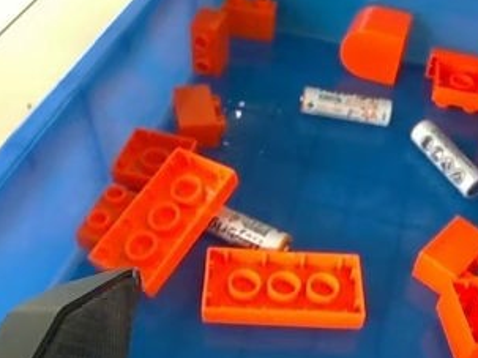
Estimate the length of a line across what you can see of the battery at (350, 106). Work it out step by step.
Real span ≈ 4.4 cm
Edge pixels: (301, 99), (390, 113)
Apparent span = √((390 − 301)² + (113 − 99)²) = 90 px
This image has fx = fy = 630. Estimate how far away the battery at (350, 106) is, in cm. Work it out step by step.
Depth = focal length × real span ÷ apparent span = 630 × 4.4 ÷ 90 = 30.8 cm
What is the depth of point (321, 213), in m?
0.272
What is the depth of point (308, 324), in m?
0.229
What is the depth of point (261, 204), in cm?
27.1
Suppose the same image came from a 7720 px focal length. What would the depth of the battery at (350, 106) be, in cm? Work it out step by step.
Depth = focal length × real span ÷ apparent span = 7720 × 4.4 ÷ 90 = 377.4 cm
